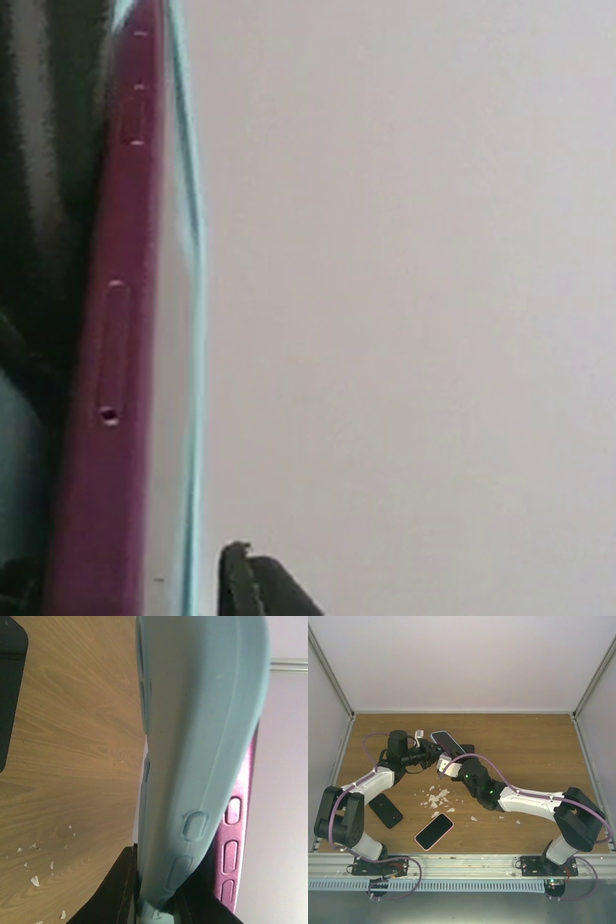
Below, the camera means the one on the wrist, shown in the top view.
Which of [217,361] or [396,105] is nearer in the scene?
[396,105]

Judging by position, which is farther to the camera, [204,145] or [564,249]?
[204,145]

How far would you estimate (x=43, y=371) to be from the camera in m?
0.11

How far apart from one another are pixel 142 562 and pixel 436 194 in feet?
1.42

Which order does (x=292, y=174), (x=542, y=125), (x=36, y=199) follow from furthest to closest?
(x=292, y=174), (x=542, y=125), (x=36, y=199)

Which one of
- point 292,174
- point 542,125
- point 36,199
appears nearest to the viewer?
point 36,199

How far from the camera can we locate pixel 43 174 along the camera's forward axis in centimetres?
9.1

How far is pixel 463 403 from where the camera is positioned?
51.4cm

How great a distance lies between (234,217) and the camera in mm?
528

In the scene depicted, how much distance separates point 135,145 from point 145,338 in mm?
34

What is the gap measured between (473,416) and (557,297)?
0.07m

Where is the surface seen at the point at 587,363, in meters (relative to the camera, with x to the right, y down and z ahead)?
(0.131, 0.026, 0.497)

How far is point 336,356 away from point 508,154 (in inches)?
5.25

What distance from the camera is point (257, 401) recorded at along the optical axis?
542mm

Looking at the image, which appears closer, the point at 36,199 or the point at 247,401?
the point at 36,199

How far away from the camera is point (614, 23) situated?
46.8 centimetres

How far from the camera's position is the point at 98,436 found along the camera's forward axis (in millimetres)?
88

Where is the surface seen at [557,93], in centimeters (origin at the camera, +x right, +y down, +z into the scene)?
(11.5, -10.1, 47.9)

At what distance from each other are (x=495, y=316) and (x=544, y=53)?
128 mm

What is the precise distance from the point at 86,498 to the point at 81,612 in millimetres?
11

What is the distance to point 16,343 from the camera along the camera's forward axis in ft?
0.34

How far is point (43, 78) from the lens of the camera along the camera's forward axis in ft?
0.28

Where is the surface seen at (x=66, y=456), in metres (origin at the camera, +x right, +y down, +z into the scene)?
(-0.022, 0.013, 0.086)
